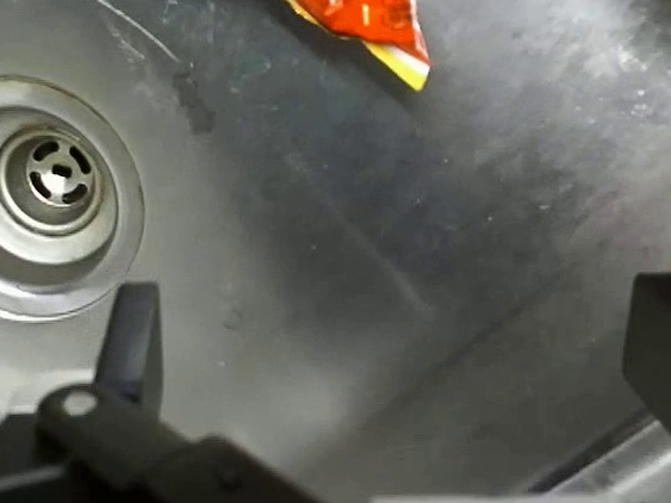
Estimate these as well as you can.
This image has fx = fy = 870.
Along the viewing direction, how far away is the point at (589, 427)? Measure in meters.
0.298 m
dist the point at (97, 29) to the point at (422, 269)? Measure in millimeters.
161 mm
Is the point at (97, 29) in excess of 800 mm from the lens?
no
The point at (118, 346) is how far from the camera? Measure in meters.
0.129 m
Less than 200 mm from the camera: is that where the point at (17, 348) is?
no
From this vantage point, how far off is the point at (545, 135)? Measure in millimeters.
328 mm
